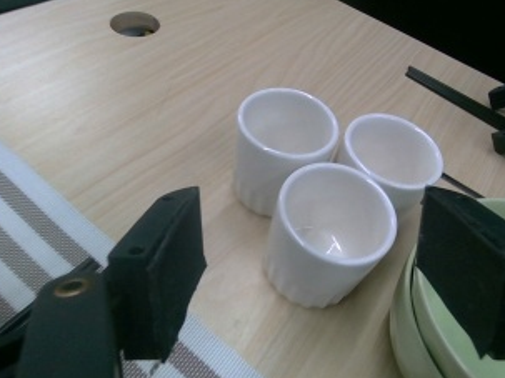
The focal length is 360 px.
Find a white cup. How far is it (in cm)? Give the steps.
Pixel: (335, 220)
Opposite edges: (273, 284), (370, 179)
Apparent span = √((370 − 273)² + (284 − 179)²) = 143 px
Real span ≈ 8.4 cm
Depth = focal length × real span ÷ apparent span = 360 × 8.4 ÷ 143 = 21.1 cm
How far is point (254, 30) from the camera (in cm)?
40.6
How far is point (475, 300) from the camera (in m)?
0.076
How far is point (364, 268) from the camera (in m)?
0.177
